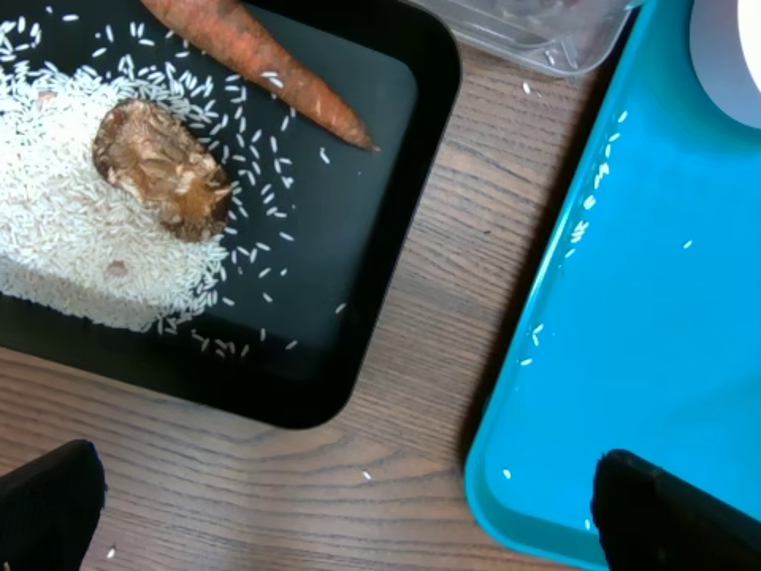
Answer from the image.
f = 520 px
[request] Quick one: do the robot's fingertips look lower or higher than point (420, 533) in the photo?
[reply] higher
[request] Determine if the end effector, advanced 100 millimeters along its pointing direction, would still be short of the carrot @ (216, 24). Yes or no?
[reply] yes
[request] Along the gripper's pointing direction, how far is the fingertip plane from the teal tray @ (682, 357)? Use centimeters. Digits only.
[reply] 16.5
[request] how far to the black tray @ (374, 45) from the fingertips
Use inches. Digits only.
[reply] 8.1
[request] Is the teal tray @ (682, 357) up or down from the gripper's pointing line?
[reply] down
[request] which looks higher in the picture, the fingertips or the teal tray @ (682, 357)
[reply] the teal tray @ (682, 357)
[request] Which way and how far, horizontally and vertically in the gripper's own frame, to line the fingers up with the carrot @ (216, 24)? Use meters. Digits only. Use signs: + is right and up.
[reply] (-0.056, 0.077)
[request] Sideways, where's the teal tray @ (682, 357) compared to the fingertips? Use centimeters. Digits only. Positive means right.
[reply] 18.3
